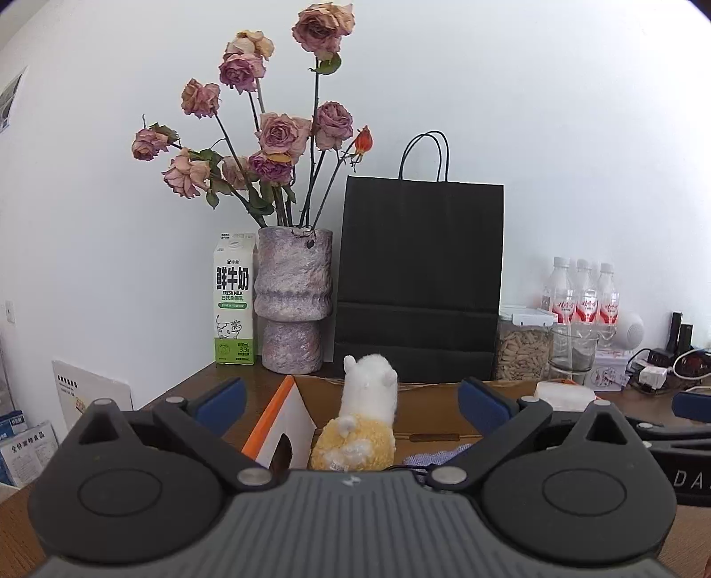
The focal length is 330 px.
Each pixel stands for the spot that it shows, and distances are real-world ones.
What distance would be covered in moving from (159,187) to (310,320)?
490mm

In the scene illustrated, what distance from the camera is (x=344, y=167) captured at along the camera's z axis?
581 millimetres

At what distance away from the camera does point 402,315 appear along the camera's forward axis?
1.636 feet

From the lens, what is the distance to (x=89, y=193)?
66.7cm

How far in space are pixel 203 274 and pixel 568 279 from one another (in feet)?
2.389

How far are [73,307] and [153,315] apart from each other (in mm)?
353

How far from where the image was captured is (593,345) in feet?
1.471

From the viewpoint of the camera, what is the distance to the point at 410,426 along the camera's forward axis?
34.5 cm

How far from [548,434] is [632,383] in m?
0.611

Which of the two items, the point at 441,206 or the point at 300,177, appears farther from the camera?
the point at 300,177

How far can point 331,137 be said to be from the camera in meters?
0.423

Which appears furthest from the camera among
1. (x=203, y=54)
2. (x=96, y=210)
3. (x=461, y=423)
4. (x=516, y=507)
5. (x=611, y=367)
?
(x=96, y=210)

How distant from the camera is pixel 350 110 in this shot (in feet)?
1.884

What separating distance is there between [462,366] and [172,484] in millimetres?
492

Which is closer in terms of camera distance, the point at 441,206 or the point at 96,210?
the point at 441,206

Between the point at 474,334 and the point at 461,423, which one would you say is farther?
the point at 474,334

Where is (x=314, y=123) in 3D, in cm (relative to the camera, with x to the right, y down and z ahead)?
(-5.3, -24.1, 41.4)

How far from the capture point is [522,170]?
0.551 m

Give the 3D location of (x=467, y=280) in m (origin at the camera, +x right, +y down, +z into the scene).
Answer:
(0.173, -0.025, 0.479)

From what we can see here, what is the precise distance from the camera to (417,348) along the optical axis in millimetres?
499

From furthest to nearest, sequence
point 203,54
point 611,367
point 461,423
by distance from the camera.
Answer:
point 203,54
point 611,367
point 461,423

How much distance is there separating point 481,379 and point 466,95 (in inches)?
21.00

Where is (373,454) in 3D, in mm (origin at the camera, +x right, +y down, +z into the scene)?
(14, 107, 209)
